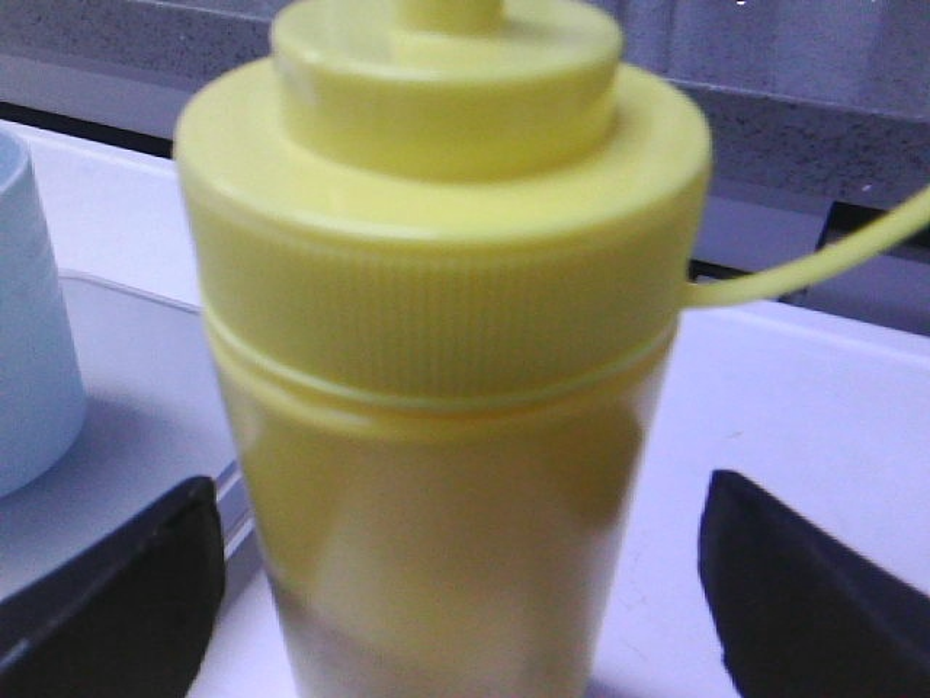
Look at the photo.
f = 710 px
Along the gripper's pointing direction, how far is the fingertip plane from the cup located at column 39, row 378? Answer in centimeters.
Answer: 7.3
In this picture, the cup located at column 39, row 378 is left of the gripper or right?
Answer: left
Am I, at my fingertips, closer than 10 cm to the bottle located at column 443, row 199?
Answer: yes
